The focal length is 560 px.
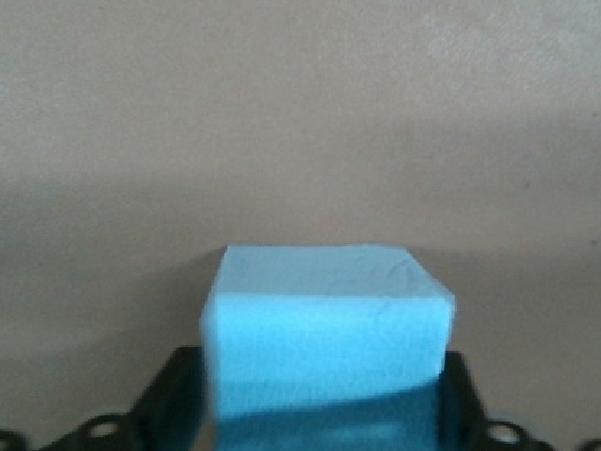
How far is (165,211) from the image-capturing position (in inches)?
7.01

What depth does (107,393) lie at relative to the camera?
0.187 meters

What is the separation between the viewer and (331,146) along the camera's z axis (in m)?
0.177

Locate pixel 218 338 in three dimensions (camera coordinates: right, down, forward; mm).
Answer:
(-19, 27, 139)

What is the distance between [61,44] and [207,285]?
3.34 inches

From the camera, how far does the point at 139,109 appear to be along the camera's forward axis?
0.173 m

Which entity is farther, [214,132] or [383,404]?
[214,132]

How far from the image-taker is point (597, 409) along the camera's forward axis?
0.661 feet

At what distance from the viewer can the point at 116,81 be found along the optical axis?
0.171 m

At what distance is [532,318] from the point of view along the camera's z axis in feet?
0.637

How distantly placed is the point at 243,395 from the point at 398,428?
41 millimetres

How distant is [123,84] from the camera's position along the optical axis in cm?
17.1

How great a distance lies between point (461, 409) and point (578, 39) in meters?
0.130

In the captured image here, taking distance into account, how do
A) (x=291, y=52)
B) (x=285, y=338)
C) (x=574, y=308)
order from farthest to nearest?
(x=574, y=308) > (x=291, y=52) > (x=285, y=338)

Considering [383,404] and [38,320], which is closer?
[383,404]

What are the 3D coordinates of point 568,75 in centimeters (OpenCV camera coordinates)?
(9.1, -5.1, 18.0)

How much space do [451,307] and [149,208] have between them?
3.78 inches

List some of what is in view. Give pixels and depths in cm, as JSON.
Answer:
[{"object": "blue block", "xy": [325, 389], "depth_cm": 14.3}]
